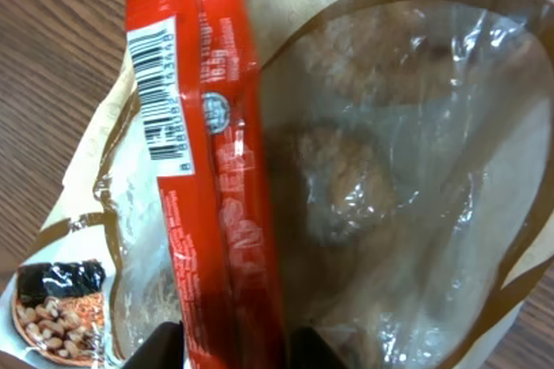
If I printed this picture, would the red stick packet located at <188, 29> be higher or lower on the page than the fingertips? In the picture, the red stick packet located at <188, 29> appears higher than the fingertips.
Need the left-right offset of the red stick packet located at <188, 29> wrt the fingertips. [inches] For the red stick packet located at <188, 29>: 0.3 inches left.
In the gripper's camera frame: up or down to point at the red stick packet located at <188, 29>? Move up in the image.
